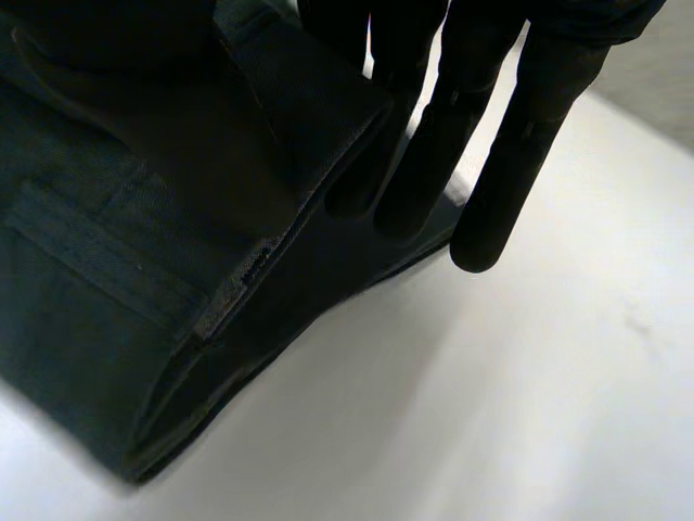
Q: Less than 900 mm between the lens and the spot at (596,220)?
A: yes
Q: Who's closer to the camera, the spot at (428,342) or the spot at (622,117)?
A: The spot at (428,342), I think.
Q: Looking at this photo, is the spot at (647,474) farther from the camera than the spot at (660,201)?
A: no
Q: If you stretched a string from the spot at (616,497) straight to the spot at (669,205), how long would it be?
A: Close to 316 mm.
